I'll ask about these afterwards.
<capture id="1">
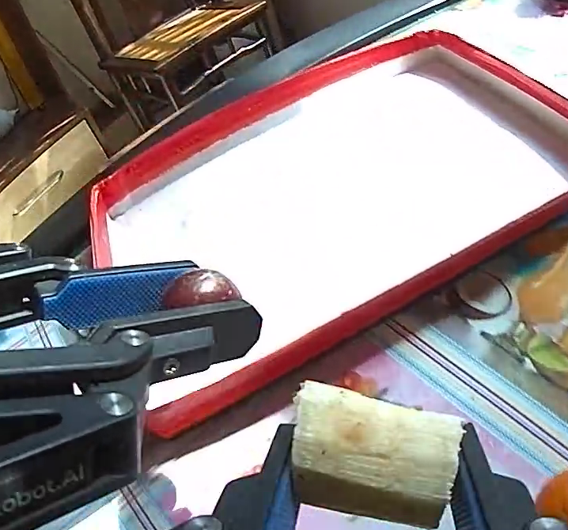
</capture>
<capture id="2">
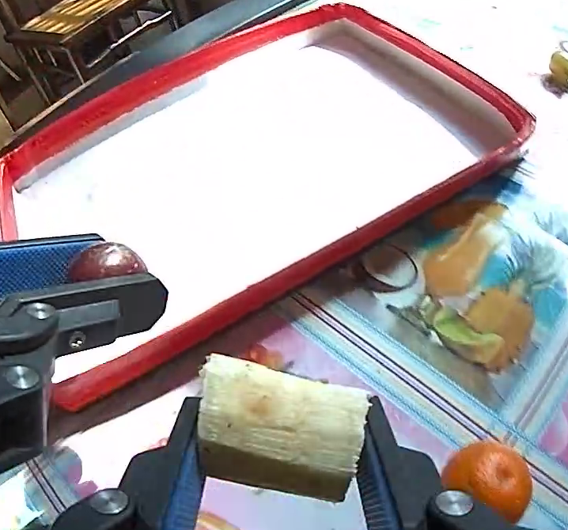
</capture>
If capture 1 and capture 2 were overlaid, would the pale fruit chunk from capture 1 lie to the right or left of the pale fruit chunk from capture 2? Right
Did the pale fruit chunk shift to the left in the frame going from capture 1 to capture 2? Yes
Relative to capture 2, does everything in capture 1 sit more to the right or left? Right
